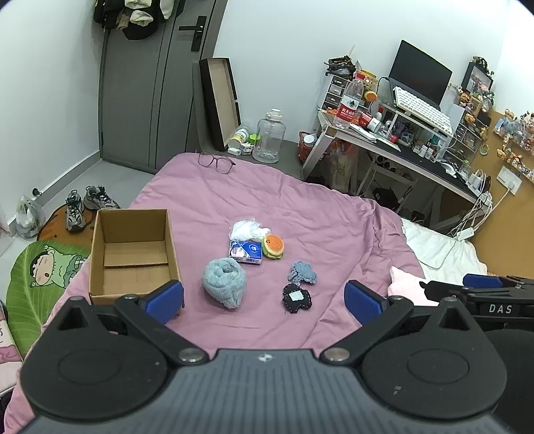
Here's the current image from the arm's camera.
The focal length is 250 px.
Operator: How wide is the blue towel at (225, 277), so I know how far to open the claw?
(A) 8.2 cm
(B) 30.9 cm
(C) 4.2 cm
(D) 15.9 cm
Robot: A
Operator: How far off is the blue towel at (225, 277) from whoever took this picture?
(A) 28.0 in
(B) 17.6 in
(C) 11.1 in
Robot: B
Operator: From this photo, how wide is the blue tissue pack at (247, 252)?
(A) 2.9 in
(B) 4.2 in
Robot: A
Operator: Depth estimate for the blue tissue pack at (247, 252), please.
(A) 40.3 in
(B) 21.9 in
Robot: B
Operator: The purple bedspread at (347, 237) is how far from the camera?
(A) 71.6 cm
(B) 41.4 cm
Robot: A
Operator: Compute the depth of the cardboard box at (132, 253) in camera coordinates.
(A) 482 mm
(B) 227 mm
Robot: A
